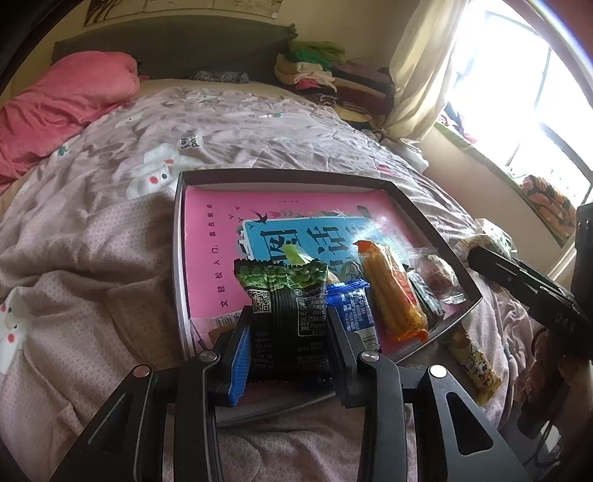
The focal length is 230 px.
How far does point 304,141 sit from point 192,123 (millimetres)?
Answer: Roughly 253 mm.
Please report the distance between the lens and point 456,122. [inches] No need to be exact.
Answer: Roughly 57 in.
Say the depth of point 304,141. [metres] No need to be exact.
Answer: Roughly 0.48 m.
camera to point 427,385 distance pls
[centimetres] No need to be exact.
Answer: Roughly 6 cm.
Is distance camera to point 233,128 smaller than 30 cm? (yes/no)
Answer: No.
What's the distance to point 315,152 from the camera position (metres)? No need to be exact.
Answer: Roughly 0.43 m.
